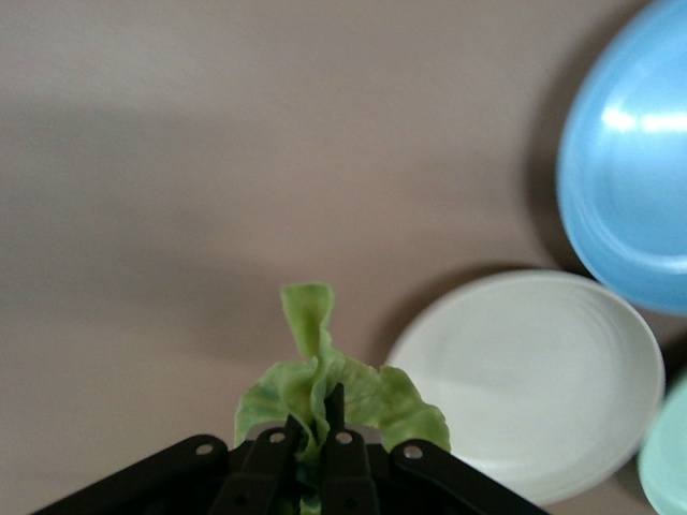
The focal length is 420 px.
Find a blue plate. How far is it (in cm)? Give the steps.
Location: (633, 161)
Edge pixels: (621, 31), (621, 295)
Apparent size = 295 − 31 = 264 px
True size ≈ 16.2 cm
Depth = focal length × true size / apparent size = 420 × 16.2 / 264 = 25.8 cm
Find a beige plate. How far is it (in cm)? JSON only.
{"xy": [537, 380], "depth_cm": 30.7}
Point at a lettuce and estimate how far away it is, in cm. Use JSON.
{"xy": [323, 392], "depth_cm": 14.0}
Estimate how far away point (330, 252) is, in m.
0.28
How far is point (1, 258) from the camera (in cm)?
28.9
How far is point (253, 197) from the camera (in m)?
0.27
